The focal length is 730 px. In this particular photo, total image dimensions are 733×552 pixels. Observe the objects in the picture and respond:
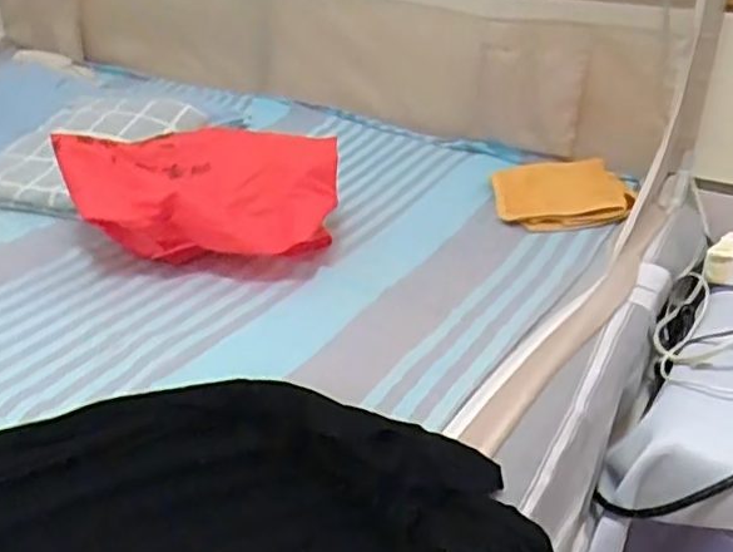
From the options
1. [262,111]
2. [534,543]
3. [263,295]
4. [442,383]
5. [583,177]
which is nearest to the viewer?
[534,543]

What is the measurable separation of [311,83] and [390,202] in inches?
20.15

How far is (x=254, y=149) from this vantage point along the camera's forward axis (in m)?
0.960

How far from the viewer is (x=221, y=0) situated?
1.507 meters

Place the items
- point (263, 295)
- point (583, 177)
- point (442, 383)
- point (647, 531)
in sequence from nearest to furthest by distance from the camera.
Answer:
point (442, 383)
point (647, 531)
point (263, 295)
point (583, 177)

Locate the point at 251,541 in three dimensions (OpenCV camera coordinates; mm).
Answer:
(-87, 199, 545)

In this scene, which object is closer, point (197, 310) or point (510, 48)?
point (197, 310)

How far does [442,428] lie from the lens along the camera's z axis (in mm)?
665

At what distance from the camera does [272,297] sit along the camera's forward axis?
857 millimetres

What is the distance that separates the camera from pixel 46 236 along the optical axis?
3.381ft

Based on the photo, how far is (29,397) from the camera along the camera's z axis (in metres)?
0.721

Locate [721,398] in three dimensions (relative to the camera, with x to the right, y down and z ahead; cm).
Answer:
(39.4, 13.6, 80.6)

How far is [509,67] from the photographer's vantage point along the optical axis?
117.8 centimetres

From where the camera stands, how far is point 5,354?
78.1 cm

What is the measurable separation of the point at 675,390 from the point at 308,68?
39.98 inches

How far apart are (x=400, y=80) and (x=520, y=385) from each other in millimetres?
830

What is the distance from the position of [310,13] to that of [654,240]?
2.626 feet

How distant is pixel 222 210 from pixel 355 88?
0.696 metres

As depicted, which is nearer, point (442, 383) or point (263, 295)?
point (442, 383)

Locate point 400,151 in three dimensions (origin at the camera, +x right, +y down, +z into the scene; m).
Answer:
(0.062, -0.228, 1.327)

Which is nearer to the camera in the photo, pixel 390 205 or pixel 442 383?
pixel 442 383

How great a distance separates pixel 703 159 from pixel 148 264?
0.932m

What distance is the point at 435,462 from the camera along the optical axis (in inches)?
23.71
